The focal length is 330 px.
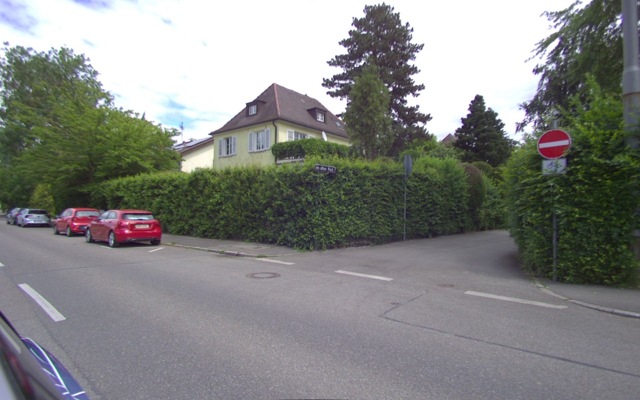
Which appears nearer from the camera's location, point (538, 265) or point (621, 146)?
point (621, 146)

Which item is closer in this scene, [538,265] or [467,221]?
[538,265]

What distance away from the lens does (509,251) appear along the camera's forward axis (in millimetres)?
10753

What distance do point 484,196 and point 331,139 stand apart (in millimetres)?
13856

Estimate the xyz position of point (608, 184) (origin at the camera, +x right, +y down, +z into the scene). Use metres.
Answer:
(5.58, -0.26, 6.32)

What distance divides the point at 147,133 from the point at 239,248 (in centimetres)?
1893

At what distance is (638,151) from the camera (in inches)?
233

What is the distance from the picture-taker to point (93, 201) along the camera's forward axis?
3085cm

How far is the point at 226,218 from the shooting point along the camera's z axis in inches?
584

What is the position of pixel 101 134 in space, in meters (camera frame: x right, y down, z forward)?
(-17.05, -4.98, 26.60)

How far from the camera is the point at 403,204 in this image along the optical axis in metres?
13.7

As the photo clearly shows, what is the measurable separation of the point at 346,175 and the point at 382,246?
2987mm

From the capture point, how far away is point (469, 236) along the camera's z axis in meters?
15.7

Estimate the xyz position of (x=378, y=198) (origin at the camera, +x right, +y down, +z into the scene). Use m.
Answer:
(2.41, 0.00, 12.62)

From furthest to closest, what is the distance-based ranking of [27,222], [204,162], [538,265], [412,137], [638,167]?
[204,162], [412,137], [27,222], [538,265], [638,167]

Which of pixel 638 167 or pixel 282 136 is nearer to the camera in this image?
pixel 638 167

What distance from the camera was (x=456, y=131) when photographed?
41.1m

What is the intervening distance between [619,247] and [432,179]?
346 inches

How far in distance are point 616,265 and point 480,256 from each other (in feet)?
12.6

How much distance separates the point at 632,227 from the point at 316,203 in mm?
7697

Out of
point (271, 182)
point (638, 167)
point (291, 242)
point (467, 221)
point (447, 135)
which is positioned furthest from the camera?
point (447, 135)

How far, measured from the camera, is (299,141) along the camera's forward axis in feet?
82.4

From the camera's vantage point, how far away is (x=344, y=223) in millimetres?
11796
